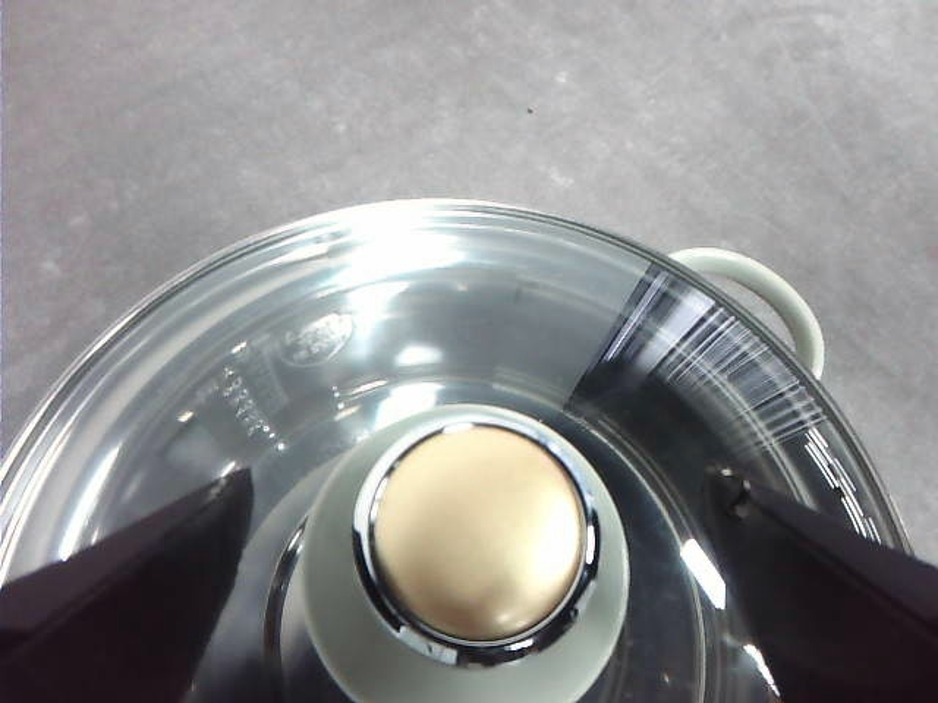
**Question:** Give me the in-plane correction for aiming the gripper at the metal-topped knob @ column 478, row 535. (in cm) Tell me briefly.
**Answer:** 0.0 cm to the left and 0.4 cm down should do it.

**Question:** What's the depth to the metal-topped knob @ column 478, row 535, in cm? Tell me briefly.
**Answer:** Maybe 12.5 cm.

